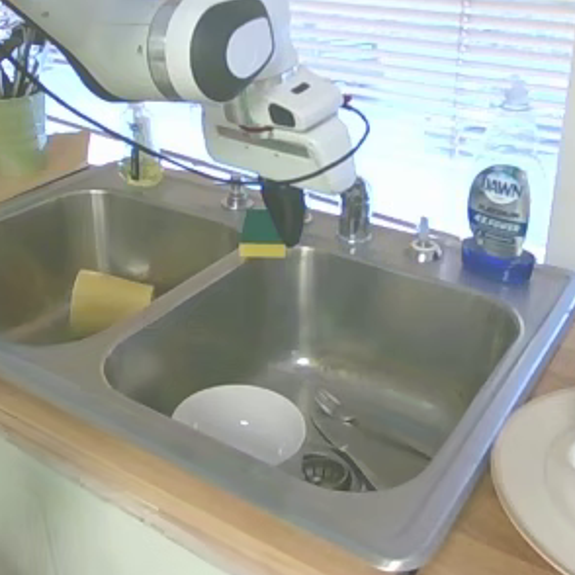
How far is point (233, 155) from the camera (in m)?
0.858
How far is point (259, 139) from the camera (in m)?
0.813
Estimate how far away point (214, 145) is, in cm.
87.7
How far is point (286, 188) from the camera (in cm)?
83.0
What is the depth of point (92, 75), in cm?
70.6
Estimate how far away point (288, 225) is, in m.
0.863
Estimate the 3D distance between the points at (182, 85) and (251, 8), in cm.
9.1
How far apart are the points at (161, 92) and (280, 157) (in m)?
0.164
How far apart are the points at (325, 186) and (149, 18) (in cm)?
23.5
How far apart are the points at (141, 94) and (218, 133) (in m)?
0.173
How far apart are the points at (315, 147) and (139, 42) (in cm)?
19.2
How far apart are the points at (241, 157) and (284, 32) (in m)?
0.162
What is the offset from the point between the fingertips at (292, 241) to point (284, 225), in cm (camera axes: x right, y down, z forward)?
-1.0, -1.8, -2.5
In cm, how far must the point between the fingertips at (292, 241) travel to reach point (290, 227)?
3.4
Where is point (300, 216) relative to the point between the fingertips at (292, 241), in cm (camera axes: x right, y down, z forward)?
0.8, -2.9, -2.6
